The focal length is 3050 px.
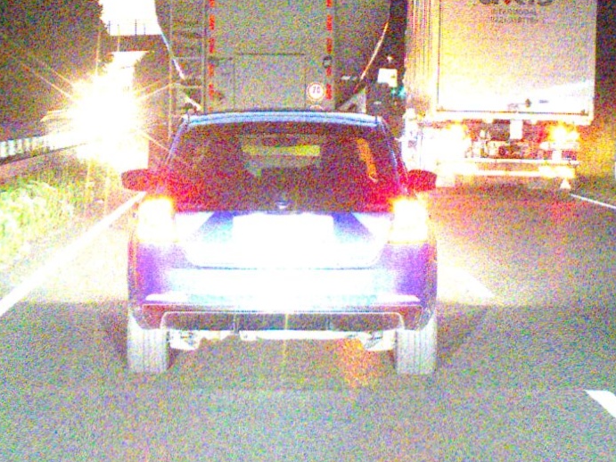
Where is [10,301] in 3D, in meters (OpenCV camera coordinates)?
(-2.20, 0.52, 22.56)

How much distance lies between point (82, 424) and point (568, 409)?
2499mm

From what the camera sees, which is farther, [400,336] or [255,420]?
[400,336]

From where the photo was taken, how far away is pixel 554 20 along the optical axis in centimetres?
4688

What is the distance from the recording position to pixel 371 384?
53.6 ft

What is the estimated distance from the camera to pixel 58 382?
1622cm

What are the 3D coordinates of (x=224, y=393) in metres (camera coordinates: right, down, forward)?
(-0.43, 0.83, 15.74)

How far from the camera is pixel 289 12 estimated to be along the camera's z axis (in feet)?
102

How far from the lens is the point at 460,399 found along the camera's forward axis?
15492 mm

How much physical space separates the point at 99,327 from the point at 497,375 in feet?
12.8

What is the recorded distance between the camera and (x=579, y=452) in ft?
43.3

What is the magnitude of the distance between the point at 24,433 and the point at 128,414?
3.32 feet

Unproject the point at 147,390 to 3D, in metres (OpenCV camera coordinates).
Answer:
(-0.83, 0.82, 15.85)

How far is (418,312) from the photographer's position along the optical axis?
15417 mm

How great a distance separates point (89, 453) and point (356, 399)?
2722mm

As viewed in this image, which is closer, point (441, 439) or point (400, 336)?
point (441, 439)

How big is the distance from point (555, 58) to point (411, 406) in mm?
32018

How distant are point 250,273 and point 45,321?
539cm

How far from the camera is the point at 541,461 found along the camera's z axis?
13.0 meters

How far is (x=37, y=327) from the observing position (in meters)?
19.8
